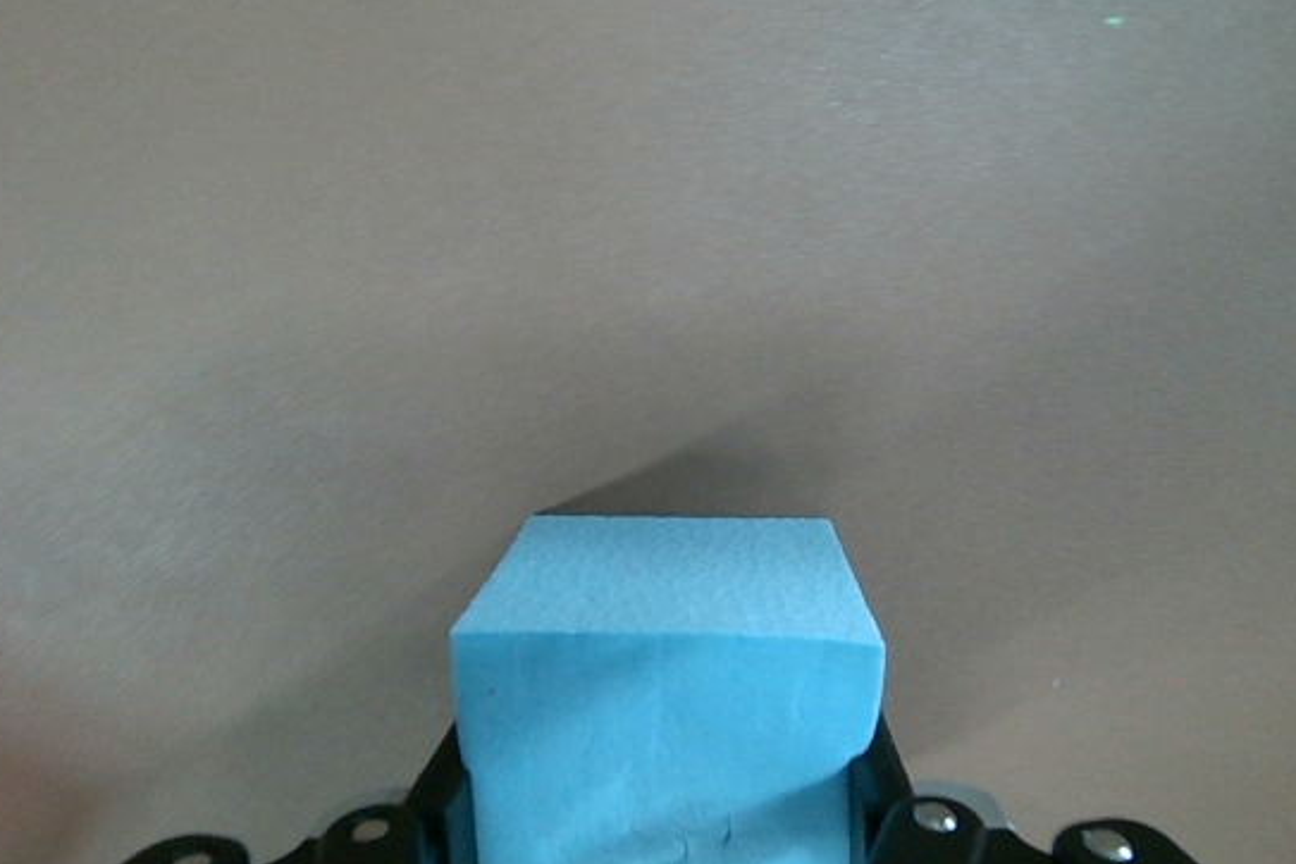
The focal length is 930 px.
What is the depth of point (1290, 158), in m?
0.177
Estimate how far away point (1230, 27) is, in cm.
17.3
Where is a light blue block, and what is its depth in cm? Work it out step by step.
Location: (667, 679)
Endpoints: (461, 739), (867, 739)
Size in the image = 867 - 461 = 406 px
Real size ~ 5.7 cm
Distance = focal length * real size / size in the image = 930 * 5.7 / 406 = 13.1 cm
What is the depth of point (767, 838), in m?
0.129
